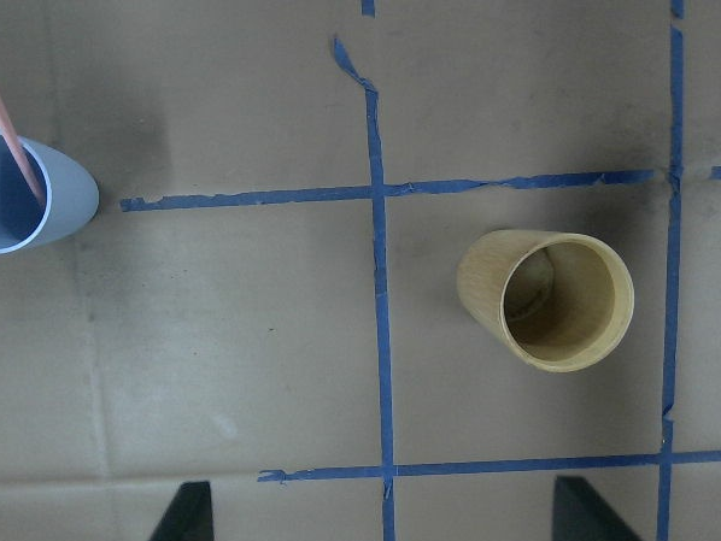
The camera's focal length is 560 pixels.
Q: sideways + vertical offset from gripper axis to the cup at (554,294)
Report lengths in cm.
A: It's 15.7 centimetres to the right and 2.8 centimetres up.
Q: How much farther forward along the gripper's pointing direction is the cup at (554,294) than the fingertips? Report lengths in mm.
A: It's 280 millimetres.
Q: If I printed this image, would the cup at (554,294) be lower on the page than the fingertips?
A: No.
